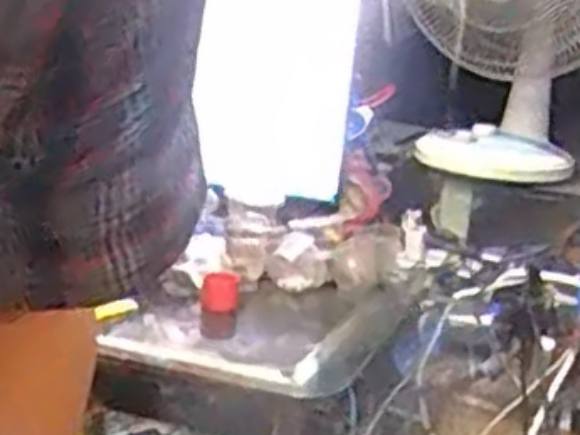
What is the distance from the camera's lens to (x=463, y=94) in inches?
86.40

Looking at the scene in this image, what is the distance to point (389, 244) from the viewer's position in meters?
1.538

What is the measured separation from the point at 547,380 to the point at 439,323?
19.1 cm

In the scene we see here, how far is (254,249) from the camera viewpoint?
1515 mm

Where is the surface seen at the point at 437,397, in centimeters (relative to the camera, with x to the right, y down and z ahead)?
(18.4, 22.4, 131.5)

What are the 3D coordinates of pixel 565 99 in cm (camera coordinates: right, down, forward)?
(54.7, -23.3, 211.3)

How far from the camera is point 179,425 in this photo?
128.4 cm

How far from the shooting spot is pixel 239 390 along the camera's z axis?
1.210 metres

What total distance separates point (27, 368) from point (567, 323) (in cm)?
97.2

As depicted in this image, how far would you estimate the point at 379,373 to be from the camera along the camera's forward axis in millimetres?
1385

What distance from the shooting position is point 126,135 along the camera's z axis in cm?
33.9

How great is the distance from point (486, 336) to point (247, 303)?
1.102 feet

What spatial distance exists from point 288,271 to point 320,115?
23.7cm

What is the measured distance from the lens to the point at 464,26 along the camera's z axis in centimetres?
191.8

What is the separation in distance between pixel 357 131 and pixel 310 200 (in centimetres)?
18.1

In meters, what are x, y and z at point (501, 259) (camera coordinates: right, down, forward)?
(0.301, 0.060, 1.507)

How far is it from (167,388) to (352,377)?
0.887 feet

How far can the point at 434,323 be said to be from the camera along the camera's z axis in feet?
4.602
